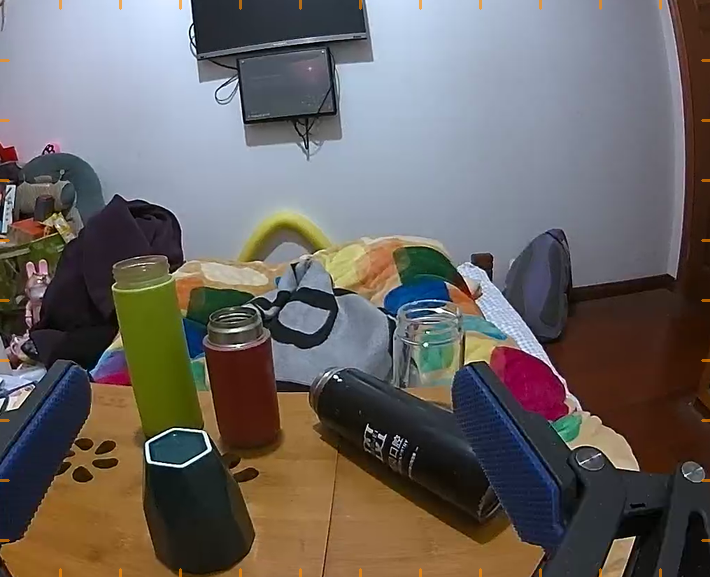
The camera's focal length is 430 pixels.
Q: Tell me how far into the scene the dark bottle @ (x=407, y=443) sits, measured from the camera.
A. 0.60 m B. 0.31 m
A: B. 0.31 m
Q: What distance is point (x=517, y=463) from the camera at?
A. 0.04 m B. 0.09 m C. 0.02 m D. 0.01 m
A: B. 0.09 m
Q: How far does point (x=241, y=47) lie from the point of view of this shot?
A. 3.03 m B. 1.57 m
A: B. 1.57 m
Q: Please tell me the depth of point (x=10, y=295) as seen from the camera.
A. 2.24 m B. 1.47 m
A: B. 1.47 m
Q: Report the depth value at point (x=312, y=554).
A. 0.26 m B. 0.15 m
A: A. 0.26 m
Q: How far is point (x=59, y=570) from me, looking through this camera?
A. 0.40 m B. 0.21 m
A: B. 0.21 m
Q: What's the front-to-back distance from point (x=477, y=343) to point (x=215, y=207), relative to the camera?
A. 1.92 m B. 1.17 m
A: B. 1.17 m
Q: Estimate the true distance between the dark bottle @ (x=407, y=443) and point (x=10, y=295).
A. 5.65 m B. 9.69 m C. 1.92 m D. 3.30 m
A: C. 1.92 m
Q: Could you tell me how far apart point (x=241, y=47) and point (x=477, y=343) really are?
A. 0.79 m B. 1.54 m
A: B. 1.54 m
